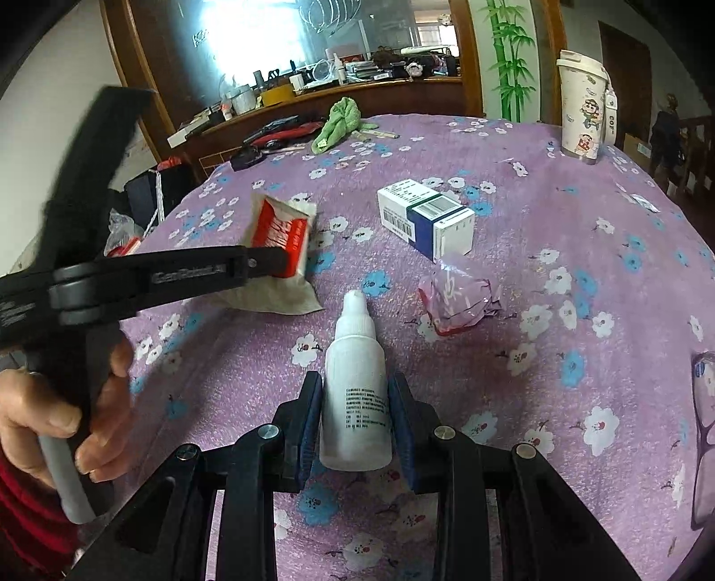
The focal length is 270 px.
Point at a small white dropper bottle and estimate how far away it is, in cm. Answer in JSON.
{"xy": [355, 393], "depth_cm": 10.8}
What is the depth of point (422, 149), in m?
0.34
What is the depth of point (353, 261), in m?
0.21
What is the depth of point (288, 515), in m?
0.10
